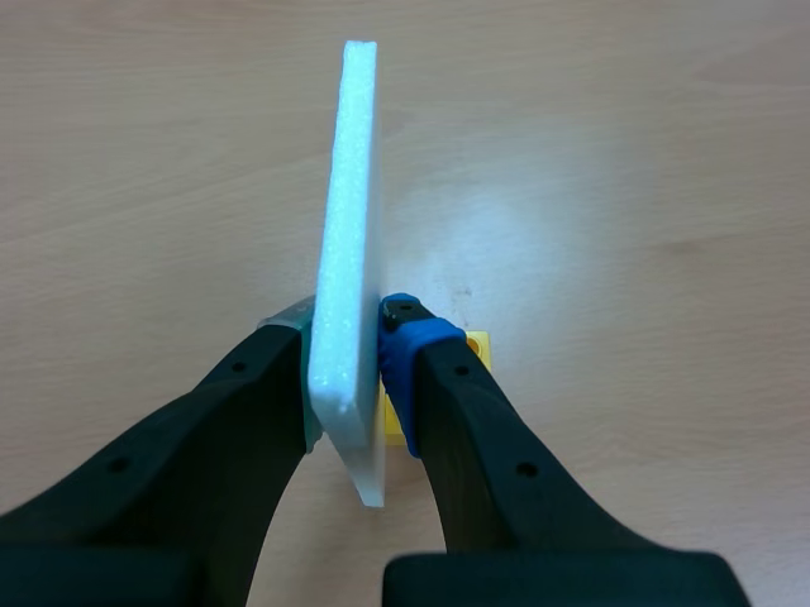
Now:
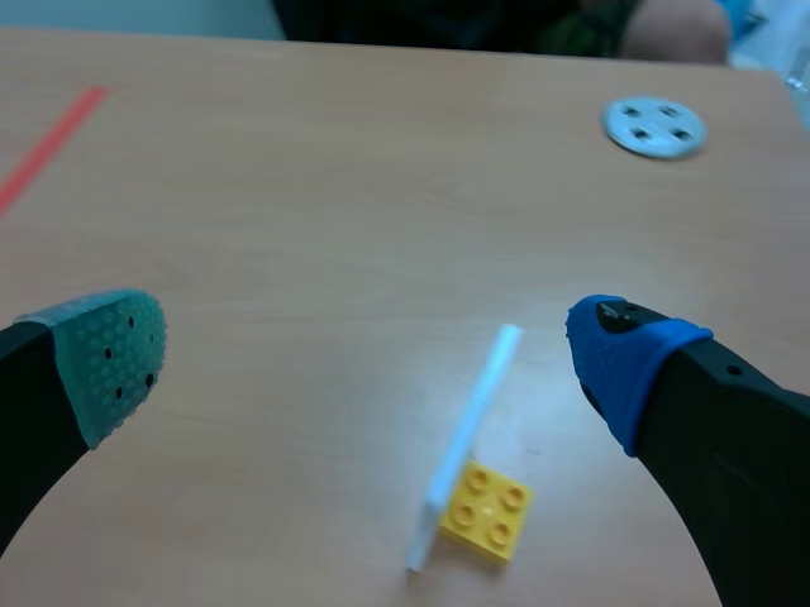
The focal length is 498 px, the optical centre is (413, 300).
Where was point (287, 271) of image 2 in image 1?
[65, 157]
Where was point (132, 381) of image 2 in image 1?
on the gripper
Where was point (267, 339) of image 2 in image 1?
[59, 255]
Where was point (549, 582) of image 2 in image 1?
hidden
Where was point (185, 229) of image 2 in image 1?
out of view
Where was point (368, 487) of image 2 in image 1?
hidden
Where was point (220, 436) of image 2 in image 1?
[24, 401]
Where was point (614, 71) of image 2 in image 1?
out of view
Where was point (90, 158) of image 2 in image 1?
out of view
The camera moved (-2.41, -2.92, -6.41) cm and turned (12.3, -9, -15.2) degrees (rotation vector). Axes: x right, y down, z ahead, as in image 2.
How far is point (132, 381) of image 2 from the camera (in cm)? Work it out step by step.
Match in image 1: it moves with the camera, so can't triangulate
Estimated depth ≈ 9.8 cm
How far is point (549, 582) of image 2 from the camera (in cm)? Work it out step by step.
Match in image 1: hidden, so can't triangulate
Estimated depth ≈ 21.7 cm
